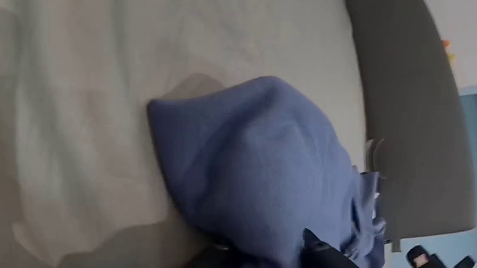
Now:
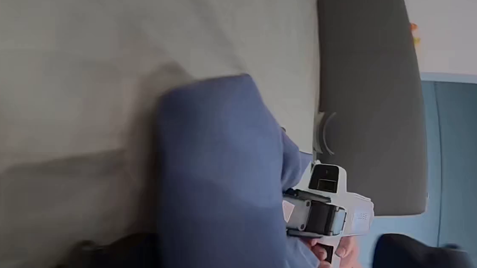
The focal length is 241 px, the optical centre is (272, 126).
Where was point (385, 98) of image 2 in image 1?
[429, 119]
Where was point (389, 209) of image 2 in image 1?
[440, 227]
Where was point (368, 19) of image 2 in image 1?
[402, 43]
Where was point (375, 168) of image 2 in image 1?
[425, 188]
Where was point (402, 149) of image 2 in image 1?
[450, 166]
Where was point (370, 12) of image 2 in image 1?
[404, 36]
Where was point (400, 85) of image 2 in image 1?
[441, 104]
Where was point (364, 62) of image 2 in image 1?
[405, 86]
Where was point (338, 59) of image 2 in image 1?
[380, 87]
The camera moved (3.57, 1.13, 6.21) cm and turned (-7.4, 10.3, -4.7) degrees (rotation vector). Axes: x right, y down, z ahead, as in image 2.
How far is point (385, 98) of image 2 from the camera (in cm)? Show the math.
Match in image 1: (429, 119)
Lens distortion: too large to triangulate
Estimated depth ≈ 99.7 cm
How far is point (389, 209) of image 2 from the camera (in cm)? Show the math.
Match in image 1: (440, 227)
Lens distortion: too large to triangulate
Estimated depth ≈ 89.5 cm
